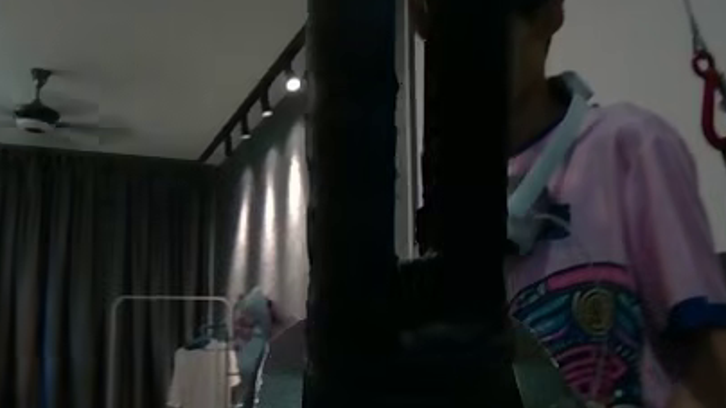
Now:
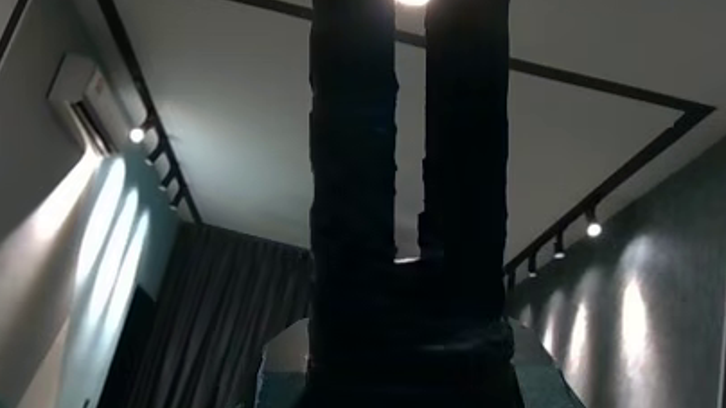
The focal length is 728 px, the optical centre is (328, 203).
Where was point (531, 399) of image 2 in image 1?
on the gripper
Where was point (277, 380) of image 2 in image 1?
on the gripper
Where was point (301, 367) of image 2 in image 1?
on the gripper
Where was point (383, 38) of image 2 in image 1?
on the gripper
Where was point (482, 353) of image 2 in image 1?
on the gripper
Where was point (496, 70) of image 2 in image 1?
on the gripper
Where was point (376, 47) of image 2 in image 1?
on the gripper
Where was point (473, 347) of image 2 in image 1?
on the gripper
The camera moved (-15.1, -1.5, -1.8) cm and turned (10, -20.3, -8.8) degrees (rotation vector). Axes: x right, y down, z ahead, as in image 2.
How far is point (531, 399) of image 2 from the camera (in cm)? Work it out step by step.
Same point in image 1: it moves with the camera, so can't triangulate
Depth ≈ 7.8 cm
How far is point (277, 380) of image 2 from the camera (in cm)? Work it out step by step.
Same point in image 1: it moves with the camera, so can't triangulate
Depth ≈ 8.0 cm
